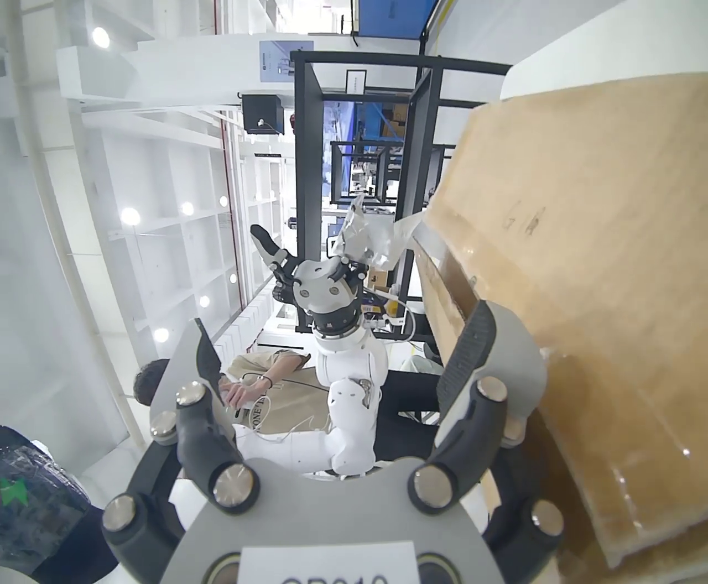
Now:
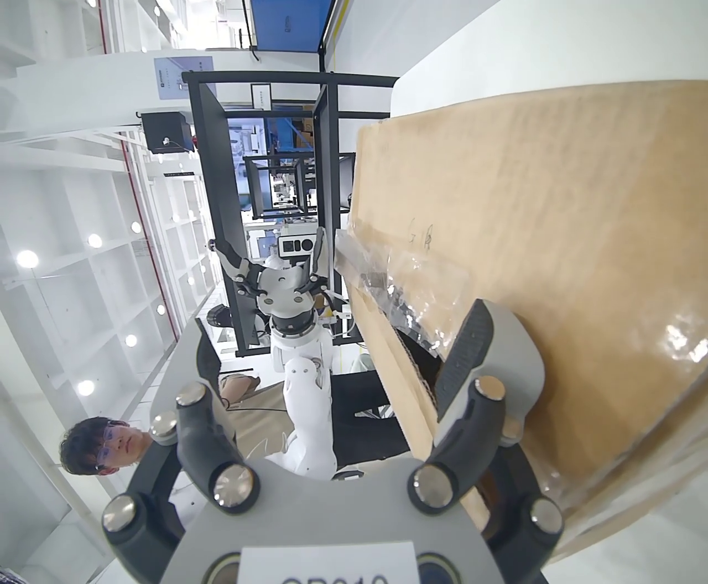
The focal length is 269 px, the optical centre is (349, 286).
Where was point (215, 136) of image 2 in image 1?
[310, 118]
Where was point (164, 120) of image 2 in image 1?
[261, 102]
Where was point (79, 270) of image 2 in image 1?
[171, 233]
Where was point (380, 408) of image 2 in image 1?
[424, 413]
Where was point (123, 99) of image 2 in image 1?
[227, 80]
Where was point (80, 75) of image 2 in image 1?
[192, 54]
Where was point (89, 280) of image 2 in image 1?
[180, 241]
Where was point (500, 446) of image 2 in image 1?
on the gripper
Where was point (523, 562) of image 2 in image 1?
on the gripper
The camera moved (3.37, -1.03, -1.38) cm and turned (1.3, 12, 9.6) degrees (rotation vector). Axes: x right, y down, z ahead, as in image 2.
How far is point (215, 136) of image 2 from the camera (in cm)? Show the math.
Match in image 1: (310, 118)
Lens distortion: small
Corrected for the turn = (310, 118) rotated by (-1.3, -12, -9.6) degrees = (222, 130)
Parallax in x = 222 - 215 = 7 px, too small to triangulate
Depth by eye ≈ 71.7 cm
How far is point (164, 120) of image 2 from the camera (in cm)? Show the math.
Match in image 1: (261, 102)
Lens distortion: too large to triangulate
Depth by eye ≈ 293.3 cm
